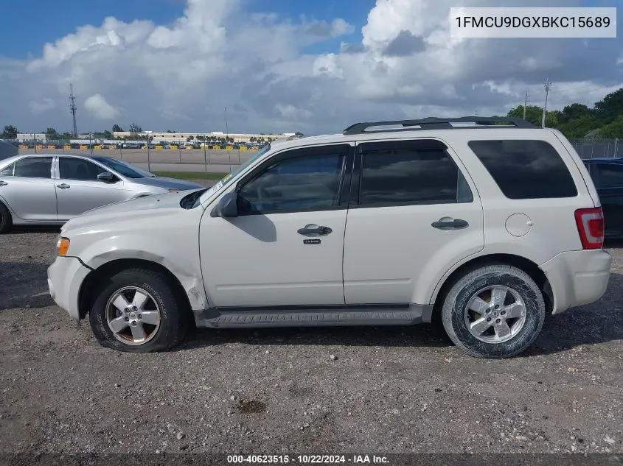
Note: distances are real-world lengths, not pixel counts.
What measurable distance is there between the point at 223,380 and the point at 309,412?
82cm

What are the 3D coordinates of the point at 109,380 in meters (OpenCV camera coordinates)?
(-1.53, 1.12, 4.17)

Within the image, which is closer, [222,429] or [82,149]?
[222,429]

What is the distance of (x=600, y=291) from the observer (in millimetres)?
4504

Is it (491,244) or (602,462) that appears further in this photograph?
(491,244)

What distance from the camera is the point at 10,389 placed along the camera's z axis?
160 inches

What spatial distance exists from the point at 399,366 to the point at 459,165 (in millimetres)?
1698

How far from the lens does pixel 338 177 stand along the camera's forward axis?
4496mm

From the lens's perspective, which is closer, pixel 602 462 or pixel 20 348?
pixel 602 462

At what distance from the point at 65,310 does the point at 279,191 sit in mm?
2083

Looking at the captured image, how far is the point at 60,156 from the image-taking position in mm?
10516

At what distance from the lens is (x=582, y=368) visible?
436 cm

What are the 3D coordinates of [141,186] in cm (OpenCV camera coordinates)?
(-310, -85, 1007)

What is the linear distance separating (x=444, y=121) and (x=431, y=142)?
0.37 meters

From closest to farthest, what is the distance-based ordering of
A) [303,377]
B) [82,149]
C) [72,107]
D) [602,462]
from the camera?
[602,462]
[303,377]
[82,149]
[72,107]

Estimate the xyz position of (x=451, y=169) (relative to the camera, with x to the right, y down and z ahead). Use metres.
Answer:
(1.14, -0.52, 4.48)

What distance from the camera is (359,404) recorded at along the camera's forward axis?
379 centimetres

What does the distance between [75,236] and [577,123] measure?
81.4 metres

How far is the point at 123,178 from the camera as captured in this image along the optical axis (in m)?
10.2

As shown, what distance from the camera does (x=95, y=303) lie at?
4.59m

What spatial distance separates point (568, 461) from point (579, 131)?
71782 millimetres

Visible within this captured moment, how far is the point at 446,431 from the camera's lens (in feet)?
11.3

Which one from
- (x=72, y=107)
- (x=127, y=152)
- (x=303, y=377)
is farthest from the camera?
(x=72, y=107)
